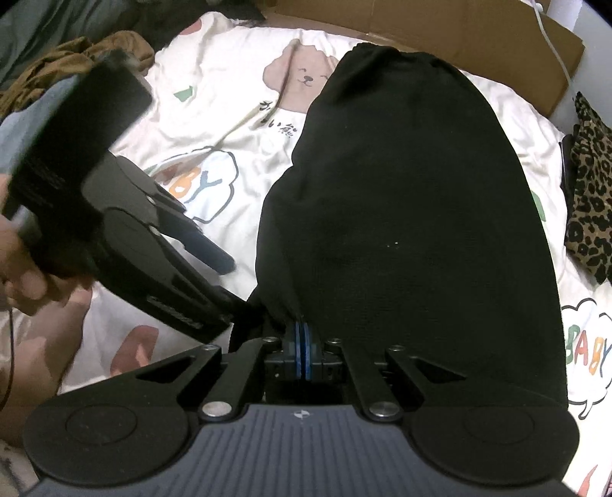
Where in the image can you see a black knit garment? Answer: 413,213
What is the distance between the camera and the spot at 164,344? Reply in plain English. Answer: Depth: 22.9 cm.
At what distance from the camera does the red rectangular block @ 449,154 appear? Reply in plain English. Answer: This photo doesn't show any red rectangular block.
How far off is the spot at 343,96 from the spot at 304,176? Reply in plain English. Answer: Around 12.8 cm, point to point.
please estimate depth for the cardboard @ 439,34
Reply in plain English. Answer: About 39.3 cm from the camera.
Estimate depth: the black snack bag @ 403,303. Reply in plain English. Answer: I don't see a black snack bag.
